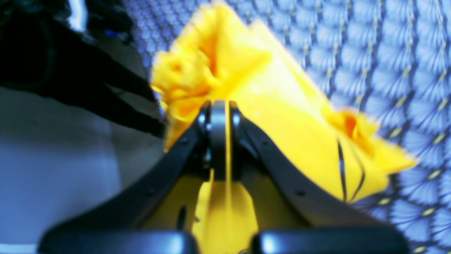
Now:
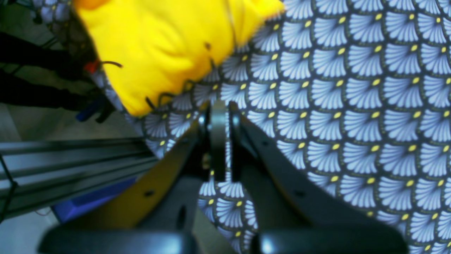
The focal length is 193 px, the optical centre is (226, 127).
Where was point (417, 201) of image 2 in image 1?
out of view
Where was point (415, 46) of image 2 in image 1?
out of view
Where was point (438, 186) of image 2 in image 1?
out of view
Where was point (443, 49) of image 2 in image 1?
out of view
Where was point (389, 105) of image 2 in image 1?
out of view
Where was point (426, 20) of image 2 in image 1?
out of view
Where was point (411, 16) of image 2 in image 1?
out of view
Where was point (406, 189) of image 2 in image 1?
out of view
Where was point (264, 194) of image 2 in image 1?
on the gripper
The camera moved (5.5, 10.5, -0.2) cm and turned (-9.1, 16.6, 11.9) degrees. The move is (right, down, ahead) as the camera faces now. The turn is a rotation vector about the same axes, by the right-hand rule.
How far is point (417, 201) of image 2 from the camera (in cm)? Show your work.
In image 1: out of view, so can't triangulate
Depth by eye ~ 15.5 cm
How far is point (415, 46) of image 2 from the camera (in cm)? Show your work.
In image 1: out of view, so can't triangulate
Depth by eye ~ 15.6 cm
